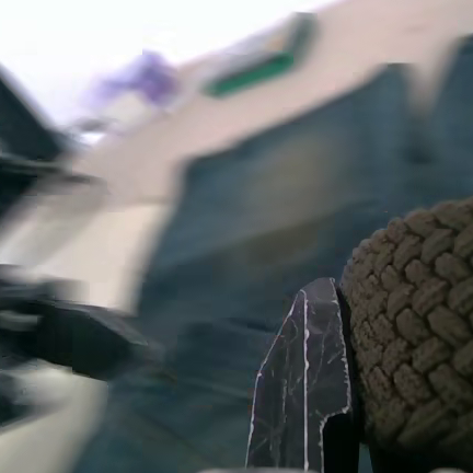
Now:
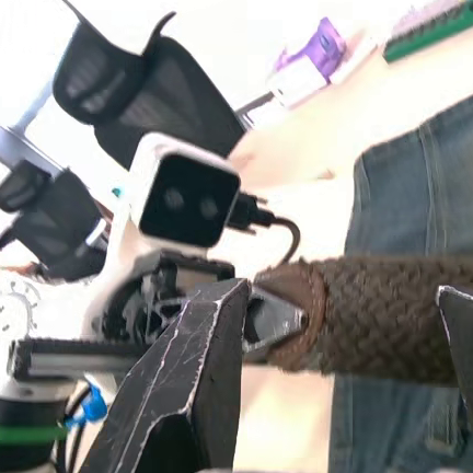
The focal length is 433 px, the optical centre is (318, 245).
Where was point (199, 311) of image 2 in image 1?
on the gripper
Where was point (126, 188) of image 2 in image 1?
out of view
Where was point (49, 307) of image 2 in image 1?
out of view
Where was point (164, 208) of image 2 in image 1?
out of view
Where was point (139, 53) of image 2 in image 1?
out of view
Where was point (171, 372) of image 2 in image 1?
on the gripper
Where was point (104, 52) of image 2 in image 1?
out of view
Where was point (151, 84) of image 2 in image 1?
out of view
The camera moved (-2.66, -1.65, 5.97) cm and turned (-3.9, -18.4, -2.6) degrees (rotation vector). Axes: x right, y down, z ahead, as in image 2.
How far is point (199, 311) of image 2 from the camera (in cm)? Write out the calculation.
Match in image 1: it moves with the camera, so can't triangulate
Depth by eye ≈ 7.6 cm
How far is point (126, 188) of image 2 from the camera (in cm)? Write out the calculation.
Match in image 1: out of view, so can't triangulate
Depth by eye ≈ 19.8 cm
